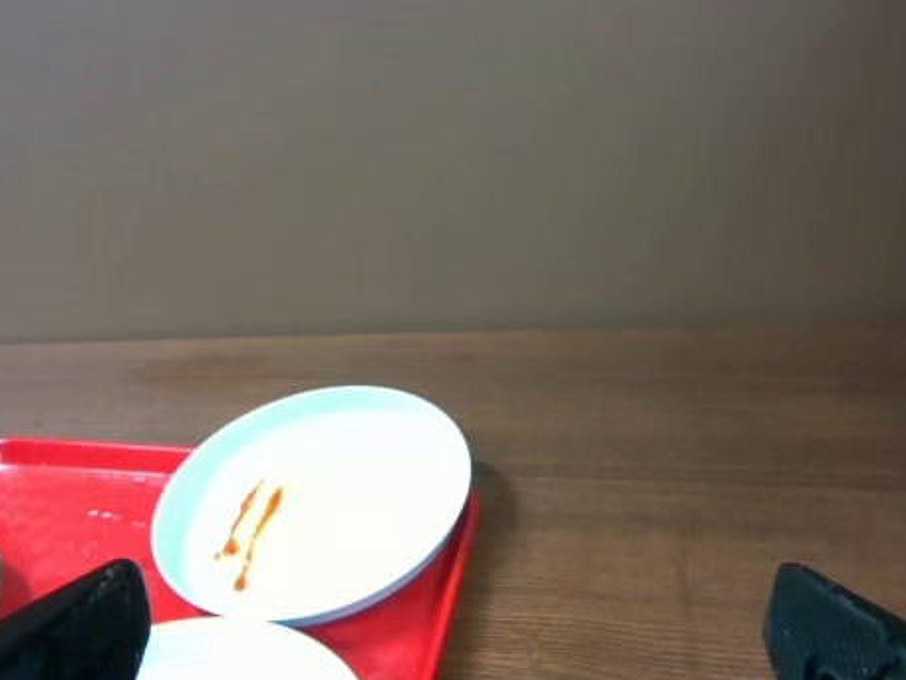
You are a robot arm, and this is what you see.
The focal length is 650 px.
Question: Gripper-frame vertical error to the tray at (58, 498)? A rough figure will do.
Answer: Move the gripper 19 centimetres down.

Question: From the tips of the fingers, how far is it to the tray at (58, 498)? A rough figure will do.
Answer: The tray at (58, 498) is 43 centimetres away.

